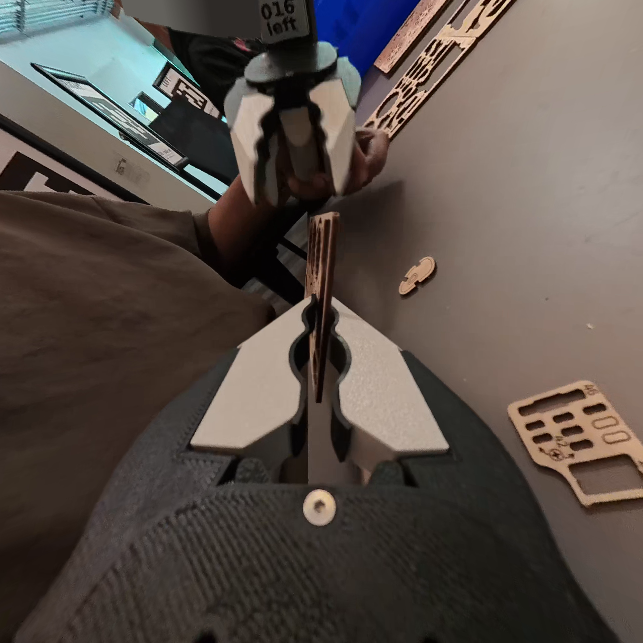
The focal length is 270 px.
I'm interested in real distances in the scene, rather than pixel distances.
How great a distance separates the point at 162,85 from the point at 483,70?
168.5 cm

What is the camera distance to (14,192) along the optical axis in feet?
0.893

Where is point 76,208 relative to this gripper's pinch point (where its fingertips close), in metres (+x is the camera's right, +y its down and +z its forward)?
(-0.278, -0.113, 0.153)

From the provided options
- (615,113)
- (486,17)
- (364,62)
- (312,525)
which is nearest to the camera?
(312,525)

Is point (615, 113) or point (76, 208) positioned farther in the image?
point (76, 208)

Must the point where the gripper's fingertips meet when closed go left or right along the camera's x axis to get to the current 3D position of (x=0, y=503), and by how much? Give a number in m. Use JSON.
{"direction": "left", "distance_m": 0.174}

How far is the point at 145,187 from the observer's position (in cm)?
315.4

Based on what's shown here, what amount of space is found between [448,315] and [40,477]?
253 mm

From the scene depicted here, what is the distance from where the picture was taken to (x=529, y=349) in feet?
0.372

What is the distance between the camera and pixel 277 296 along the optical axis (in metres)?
0.551

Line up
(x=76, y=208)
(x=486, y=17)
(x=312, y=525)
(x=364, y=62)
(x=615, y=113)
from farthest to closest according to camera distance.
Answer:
(x=364, y=62)
(x=76, y=208)
(x=486, y=17)
(x=615, y=113)
(x=312, y=525)

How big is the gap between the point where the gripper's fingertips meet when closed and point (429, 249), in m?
0.083

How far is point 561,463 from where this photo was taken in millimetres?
90

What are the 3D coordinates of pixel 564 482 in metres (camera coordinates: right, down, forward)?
(0.082, 0.054, 0.091)

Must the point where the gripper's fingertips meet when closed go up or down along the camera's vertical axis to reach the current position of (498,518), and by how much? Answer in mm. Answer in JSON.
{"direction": "down", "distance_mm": 52}

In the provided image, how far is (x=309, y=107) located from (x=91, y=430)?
0.269m

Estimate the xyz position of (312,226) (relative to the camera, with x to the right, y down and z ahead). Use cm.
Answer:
(-0.6, -6.7, 19.0)

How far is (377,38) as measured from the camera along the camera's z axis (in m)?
0.397

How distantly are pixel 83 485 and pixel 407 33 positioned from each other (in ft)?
1.845

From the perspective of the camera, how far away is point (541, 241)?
0.127 m

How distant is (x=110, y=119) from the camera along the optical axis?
2.163 ft

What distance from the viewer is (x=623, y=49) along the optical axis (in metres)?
0.135

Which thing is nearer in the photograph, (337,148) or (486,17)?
(337,148)

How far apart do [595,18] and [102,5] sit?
249.23 inches

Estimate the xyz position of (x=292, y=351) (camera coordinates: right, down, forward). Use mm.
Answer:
(-10, 10, 95)

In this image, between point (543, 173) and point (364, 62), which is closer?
point (543, 173)

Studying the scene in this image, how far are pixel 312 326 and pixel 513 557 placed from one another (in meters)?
0.099
